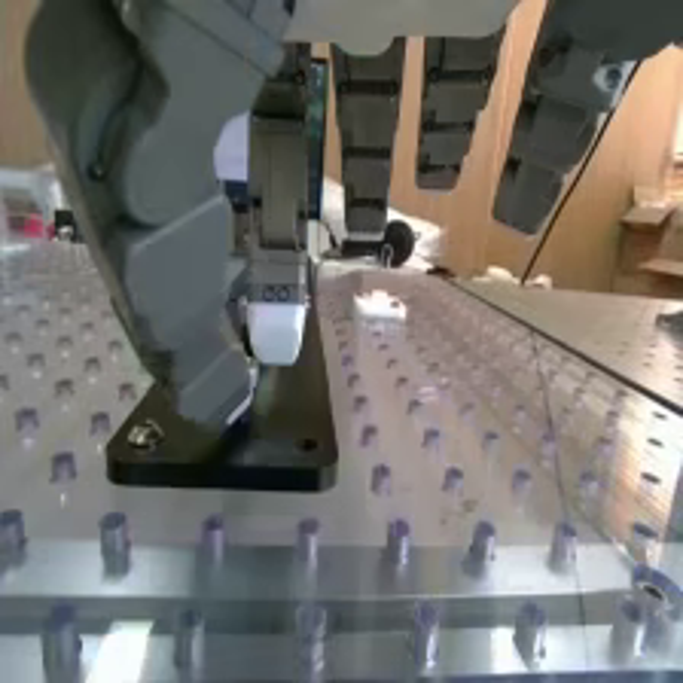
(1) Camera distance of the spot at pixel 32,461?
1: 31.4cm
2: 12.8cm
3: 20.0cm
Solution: 2
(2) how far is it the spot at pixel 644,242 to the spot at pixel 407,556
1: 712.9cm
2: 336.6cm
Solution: 2
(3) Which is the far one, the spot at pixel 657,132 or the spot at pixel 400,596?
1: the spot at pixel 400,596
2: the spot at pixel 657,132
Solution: 2
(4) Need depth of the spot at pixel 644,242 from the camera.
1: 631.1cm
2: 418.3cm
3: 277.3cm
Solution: 3
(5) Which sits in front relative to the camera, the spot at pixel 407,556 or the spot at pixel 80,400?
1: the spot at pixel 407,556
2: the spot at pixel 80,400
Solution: 1
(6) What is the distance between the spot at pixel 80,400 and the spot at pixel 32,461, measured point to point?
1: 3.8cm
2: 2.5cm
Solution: 1
